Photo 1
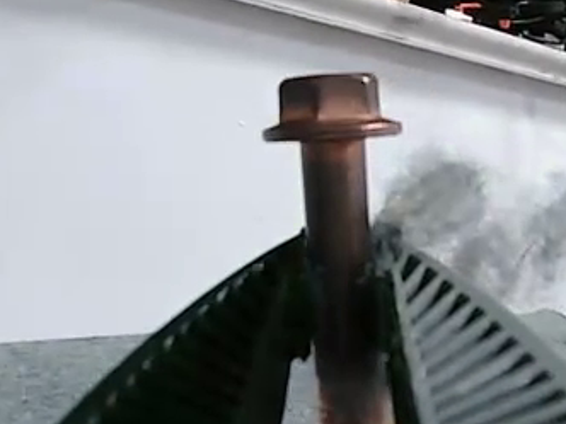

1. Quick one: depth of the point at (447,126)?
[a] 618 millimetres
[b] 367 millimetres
[a] 618 millimetres
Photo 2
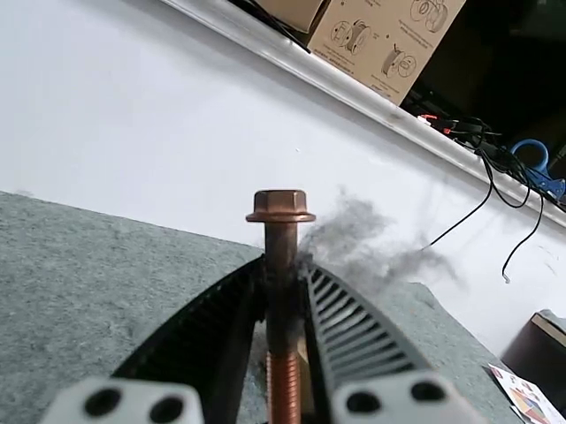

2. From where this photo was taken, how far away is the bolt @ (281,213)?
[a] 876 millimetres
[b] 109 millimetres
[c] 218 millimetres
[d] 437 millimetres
[b] 109 millimetres
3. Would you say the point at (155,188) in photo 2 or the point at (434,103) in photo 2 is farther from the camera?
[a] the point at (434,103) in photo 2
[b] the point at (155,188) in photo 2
[a] the point at (434,103) in photo 2
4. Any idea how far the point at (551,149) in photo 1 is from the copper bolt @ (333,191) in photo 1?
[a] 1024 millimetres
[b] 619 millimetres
[b] 619 millimetres
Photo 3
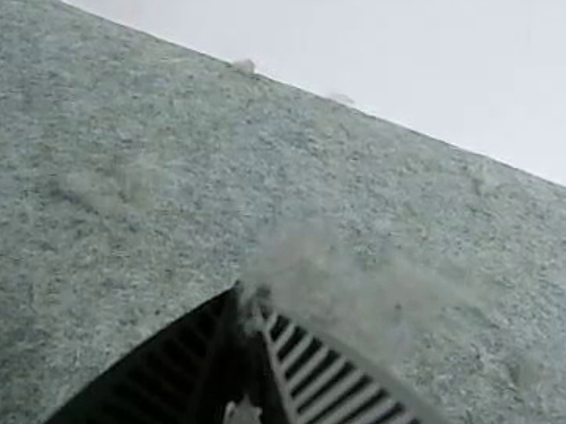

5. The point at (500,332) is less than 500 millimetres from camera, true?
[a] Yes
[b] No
[a] Yes
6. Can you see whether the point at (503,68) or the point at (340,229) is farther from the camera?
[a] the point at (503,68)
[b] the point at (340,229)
[a] the point at (503,68)
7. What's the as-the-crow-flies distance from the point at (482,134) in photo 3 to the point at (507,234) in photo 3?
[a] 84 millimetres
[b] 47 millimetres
[a] 84 millimetres
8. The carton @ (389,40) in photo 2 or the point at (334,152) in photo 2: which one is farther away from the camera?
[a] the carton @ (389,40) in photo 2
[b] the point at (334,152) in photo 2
[b] the point at (334,152) in photo 2
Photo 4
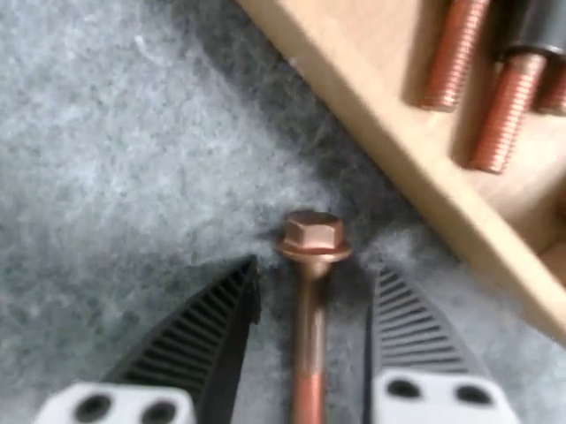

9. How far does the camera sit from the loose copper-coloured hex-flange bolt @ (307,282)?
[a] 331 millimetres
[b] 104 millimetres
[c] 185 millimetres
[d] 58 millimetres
[b] 104 millimetres
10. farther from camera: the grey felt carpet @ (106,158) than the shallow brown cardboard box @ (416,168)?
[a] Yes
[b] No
[a] Yes
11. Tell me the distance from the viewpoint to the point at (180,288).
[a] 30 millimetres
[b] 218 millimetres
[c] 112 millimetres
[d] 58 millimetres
[c] 112 millimetres
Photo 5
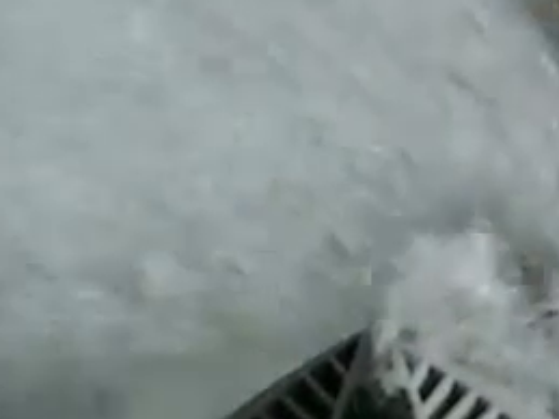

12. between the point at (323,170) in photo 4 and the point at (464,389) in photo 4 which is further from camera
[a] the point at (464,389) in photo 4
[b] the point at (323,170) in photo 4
[b] the point at (323,170) in photo 4
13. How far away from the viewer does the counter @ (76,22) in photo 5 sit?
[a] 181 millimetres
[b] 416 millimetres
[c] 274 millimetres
[c] 274 millimetres
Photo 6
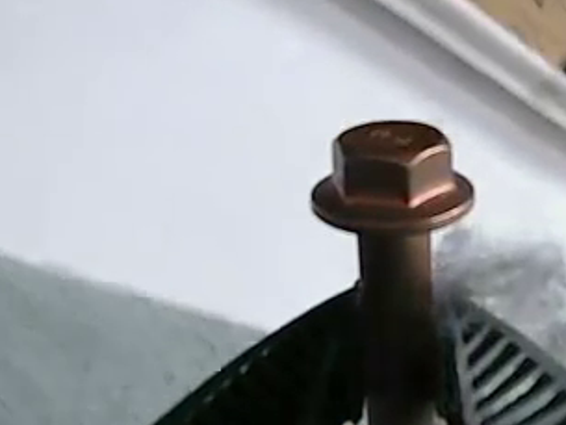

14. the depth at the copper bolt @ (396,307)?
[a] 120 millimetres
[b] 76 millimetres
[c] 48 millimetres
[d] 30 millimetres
[a] 120 millimetres
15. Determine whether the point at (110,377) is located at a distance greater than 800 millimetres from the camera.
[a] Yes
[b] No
[b] No
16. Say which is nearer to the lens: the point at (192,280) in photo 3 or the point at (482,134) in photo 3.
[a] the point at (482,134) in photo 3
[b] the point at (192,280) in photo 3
[b] the point at (192,280) in photo 3
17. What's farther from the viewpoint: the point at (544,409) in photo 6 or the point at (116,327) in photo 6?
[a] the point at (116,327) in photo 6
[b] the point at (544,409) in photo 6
[a] the point at (116,327) in photo 6
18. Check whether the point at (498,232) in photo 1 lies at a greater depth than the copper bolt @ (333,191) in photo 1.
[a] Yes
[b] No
[a] Yes
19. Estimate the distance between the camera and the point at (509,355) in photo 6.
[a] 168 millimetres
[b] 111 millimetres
[b] 111 millimetres
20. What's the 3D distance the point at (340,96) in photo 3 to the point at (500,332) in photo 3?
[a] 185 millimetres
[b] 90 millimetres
[a] 185 millimetres
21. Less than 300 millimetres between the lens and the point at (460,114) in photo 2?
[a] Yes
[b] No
[b] No
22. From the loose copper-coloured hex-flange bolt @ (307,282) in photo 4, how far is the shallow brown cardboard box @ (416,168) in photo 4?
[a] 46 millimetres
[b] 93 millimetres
[a] 46 millimetres
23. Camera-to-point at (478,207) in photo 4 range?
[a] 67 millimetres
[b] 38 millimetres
[a] 67 millimetres
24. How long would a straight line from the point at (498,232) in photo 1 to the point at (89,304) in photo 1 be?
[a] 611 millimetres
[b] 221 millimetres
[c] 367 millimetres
[c] 367 millimetres
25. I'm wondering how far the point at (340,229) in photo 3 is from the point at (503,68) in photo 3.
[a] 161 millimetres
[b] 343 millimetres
[a] 161 millimetres
